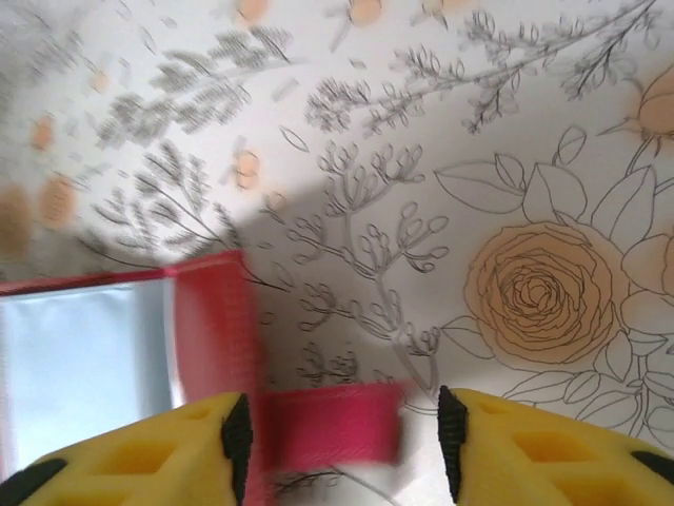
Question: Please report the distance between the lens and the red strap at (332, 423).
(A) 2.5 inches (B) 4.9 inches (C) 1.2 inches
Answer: (B)

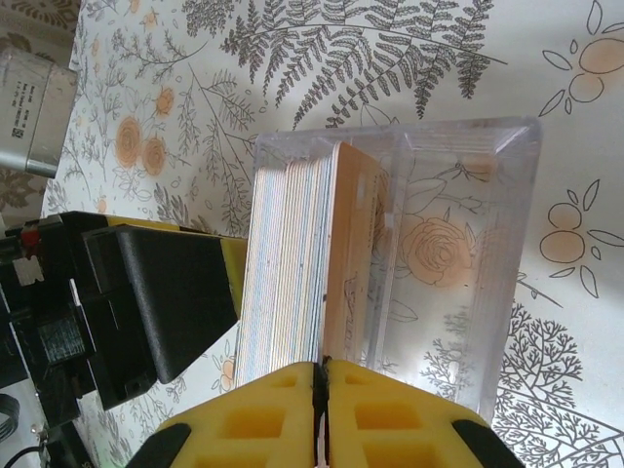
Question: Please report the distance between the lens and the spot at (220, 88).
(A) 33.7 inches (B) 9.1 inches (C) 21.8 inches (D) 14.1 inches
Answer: (B)

